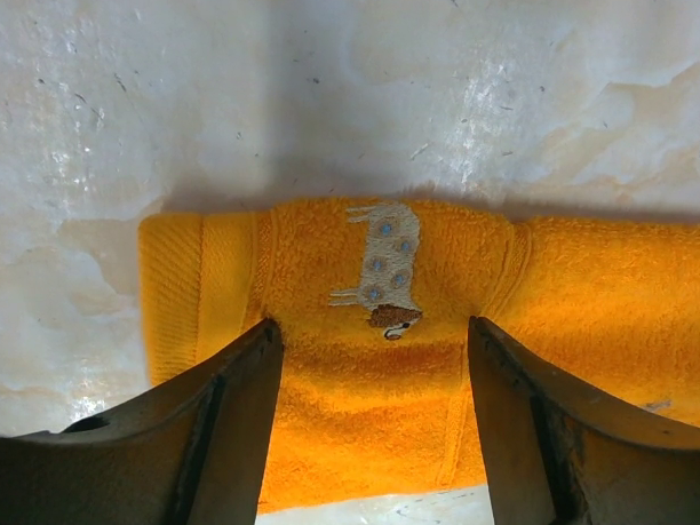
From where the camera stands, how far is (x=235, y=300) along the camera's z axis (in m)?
0.143

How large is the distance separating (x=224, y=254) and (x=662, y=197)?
0.436 feet

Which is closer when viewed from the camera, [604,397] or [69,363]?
[604,397]

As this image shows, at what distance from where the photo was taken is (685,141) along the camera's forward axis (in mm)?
140

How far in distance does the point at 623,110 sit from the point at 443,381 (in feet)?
0.325

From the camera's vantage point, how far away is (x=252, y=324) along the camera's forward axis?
147 millimetres

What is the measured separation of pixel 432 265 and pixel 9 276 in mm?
116

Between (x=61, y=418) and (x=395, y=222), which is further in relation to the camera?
(x=61, y=418)

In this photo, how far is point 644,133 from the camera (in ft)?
0.452

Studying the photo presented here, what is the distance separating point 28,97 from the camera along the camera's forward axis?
11.6 centimetres

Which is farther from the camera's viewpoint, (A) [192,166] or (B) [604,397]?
(A) [192,166]

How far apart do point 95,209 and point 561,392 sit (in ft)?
0.389

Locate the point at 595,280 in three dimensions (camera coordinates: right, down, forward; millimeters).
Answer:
(78, 6, 152)

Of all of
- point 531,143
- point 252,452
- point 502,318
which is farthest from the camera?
point 502,318

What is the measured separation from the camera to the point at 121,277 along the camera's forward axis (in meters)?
0.140

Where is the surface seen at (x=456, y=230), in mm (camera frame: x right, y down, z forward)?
(31, -9, 140)

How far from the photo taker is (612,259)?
150mm

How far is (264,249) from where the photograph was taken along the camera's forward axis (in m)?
0.138

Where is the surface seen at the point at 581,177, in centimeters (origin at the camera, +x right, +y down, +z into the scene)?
(6.8, -2.5, 14.2)

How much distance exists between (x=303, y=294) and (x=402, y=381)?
0.046 metres

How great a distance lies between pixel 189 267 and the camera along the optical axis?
13.5 centimetres

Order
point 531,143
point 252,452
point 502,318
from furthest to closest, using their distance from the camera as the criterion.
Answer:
point 502,318
point 531,143
point 252,452

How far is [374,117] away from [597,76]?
6.1cm
